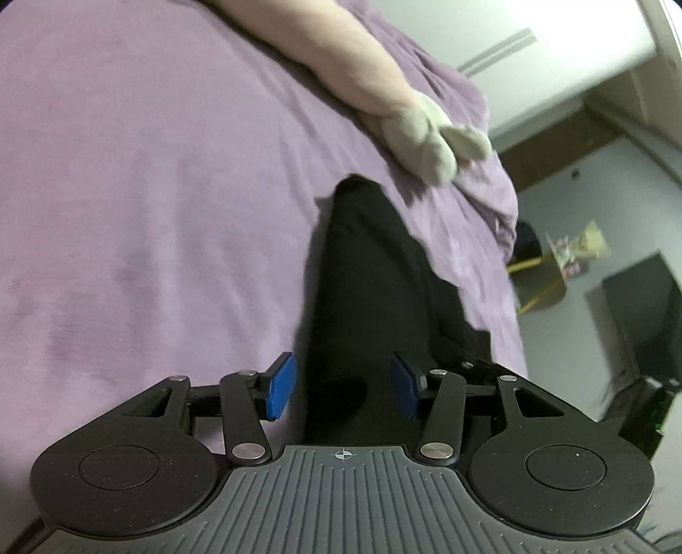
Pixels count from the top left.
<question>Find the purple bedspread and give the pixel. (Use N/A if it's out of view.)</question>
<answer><148, 191></answer>
